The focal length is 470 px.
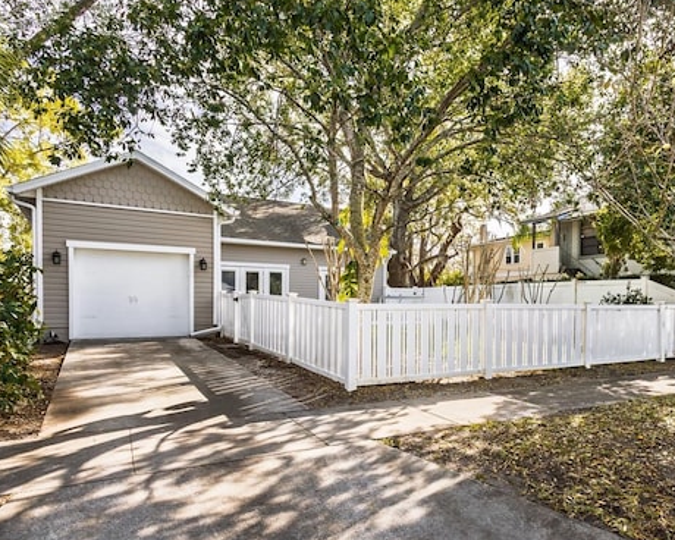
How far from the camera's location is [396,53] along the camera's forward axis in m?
5.46

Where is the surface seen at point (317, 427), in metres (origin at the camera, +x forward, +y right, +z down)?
(4.91, -0.21, 1.68)

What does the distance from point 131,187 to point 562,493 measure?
12.2 m

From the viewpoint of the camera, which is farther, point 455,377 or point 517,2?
point 455,377

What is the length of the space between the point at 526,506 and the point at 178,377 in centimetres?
581

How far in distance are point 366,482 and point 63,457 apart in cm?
263

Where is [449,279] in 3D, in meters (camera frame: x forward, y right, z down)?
(24.11, 5.77, 0.55)

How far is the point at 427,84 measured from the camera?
766 cm

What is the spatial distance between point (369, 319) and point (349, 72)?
3141 millimetres

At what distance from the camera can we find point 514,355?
7.61 meters

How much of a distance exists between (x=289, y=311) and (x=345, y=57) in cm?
454

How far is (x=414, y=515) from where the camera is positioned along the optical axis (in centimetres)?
298

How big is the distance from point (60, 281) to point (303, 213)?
963 centimetres

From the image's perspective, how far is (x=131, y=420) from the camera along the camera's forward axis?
5126mm

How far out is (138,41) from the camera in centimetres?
679

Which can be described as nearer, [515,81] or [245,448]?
[245,448]

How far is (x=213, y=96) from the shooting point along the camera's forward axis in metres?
6.91

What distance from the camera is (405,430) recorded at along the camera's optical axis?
189 inches

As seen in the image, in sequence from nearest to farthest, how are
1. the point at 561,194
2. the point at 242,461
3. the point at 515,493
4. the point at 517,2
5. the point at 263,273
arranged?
the point at 515,493 < the point at 242,461 < the point at 517,2 < the point at 561,194 < the point at 263,273

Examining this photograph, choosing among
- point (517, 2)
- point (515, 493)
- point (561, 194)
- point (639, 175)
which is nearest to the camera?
point (515, 493)

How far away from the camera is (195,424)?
4982mm

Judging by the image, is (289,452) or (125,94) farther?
(125,94)

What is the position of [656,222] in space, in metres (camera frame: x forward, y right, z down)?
(4.39, 2.99, -0.44)
